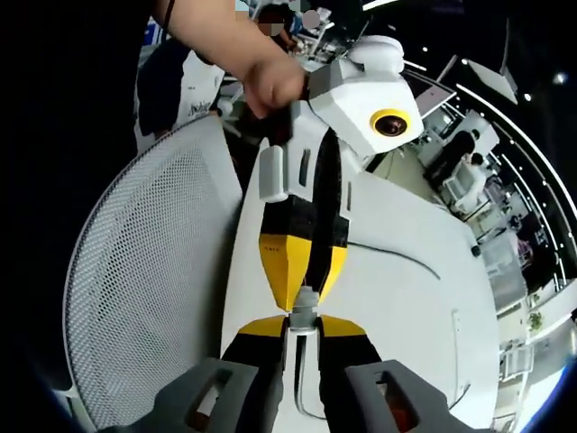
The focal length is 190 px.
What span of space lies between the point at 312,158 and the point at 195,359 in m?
0.26

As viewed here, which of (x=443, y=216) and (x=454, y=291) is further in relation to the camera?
(x=443, y=216)

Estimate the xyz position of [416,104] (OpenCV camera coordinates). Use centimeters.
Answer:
(34.6, -34.5, 38.7)

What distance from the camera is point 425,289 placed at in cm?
37.4

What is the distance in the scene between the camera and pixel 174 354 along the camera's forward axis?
0.485 feet

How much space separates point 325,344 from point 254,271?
0.705 ft

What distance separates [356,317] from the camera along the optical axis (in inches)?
11.12

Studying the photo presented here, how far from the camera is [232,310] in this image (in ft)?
0.75

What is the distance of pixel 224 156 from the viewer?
0.27 meters

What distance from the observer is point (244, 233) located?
11.89 inches

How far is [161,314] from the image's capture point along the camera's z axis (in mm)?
157

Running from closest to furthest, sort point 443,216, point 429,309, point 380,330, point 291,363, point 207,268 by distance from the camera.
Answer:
point 291,363 → point 207,268 → point 380,330 → point 429,309 → point 443,216

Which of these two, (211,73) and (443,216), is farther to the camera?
(443,216)

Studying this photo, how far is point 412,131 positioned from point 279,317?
5.96 inches

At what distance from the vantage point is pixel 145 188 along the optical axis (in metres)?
0.15

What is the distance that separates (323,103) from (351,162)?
0.06 m

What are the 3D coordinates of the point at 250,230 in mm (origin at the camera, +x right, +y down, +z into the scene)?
(-76, 10, 309)
